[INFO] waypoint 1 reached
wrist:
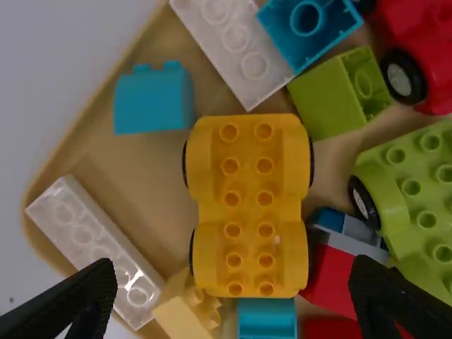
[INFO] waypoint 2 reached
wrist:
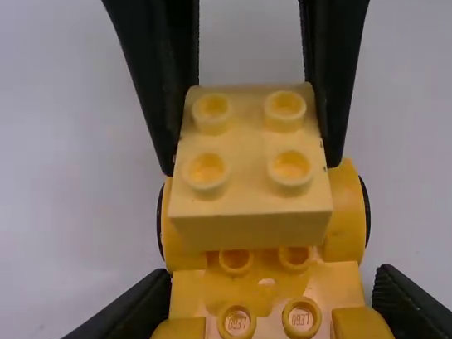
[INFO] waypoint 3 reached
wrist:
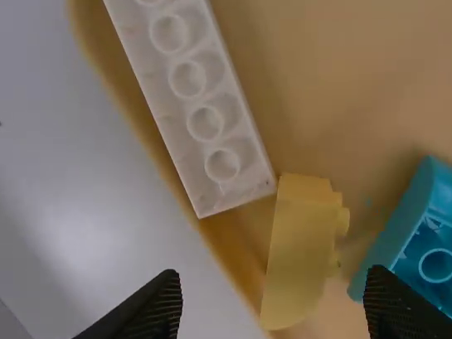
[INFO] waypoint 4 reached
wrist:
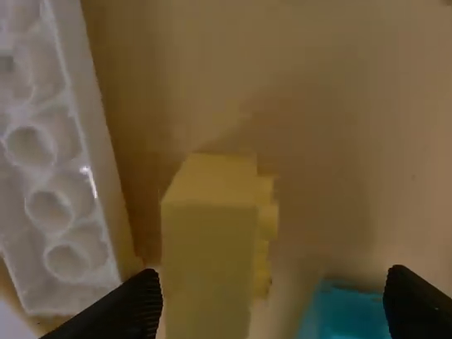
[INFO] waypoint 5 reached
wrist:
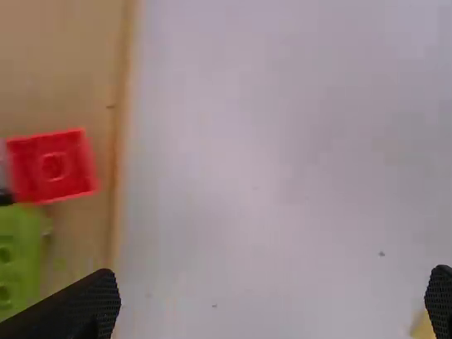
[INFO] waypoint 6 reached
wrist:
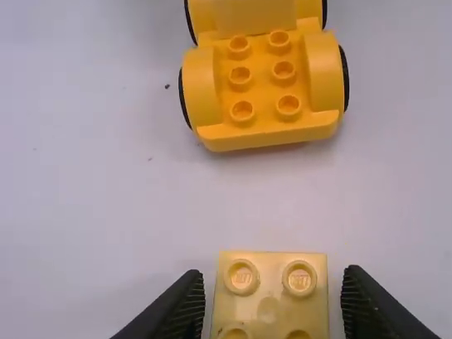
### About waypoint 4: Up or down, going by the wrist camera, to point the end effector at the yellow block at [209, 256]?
Shift up, then it points at the yellow block at [209, 256].

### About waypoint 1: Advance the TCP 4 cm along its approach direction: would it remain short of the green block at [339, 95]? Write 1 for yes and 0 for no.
1

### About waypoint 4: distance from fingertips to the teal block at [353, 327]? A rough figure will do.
approx 3 cm

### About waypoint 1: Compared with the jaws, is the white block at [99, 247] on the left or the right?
The white block at [99, 247]? left.

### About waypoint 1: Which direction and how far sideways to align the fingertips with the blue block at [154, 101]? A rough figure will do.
About 4 cm left.

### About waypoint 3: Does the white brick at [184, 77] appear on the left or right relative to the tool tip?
I'm going with left.

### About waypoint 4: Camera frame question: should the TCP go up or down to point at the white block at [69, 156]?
I'd say up.

